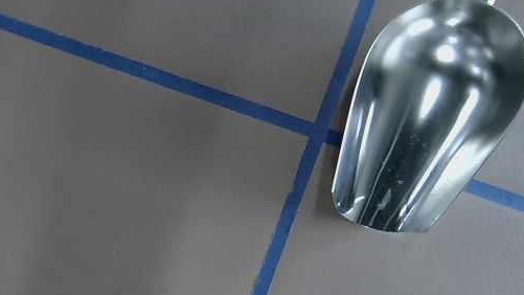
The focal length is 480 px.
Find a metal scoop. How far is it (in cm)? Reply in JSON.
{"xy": [428, 119], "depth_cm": 29.4}
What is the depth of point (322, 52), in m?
0.325
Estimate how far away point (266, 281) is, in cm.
33.1
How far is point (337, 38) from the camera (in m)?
0.324
